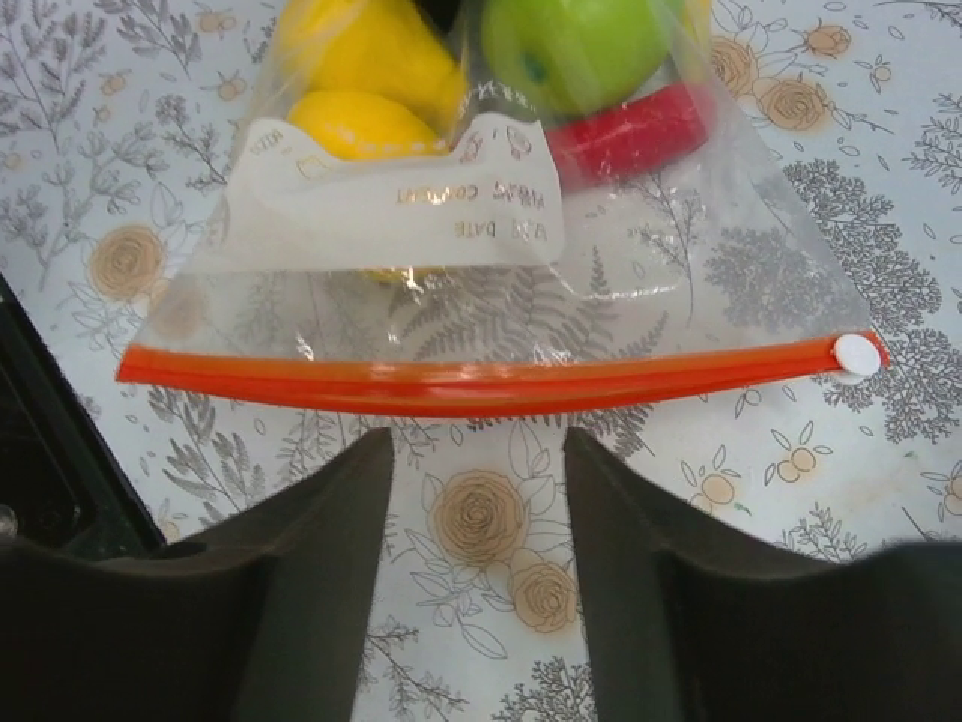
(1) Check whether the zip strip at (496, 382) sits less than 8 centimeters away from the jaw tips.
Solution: yes
